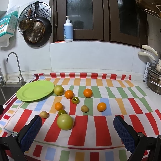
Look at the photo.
Would a 10 centimetres slot accommodate the big green apple located at (65,121) widthwise? Yes or no?
Yes
Tell me how far it is between the empty green plate located at (35,90) and the big green apple located at (65,121). (Unit: centimetres) Round it. Leave out the unit.
30
Could you figure out which of the empty green plate located at (35,90) and the big green apple located at (65,121) is farther away?
empty green plate
